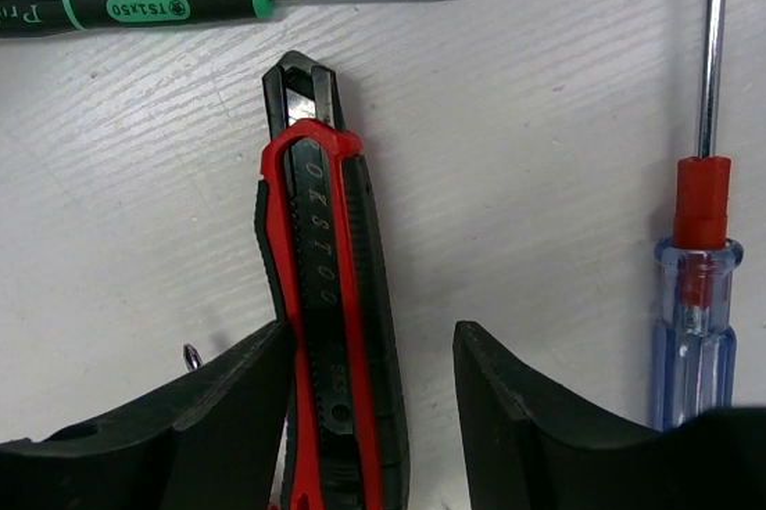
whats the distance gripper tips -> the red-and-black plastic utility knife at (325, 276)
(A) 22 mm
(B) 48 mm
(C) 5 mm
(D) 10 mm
A
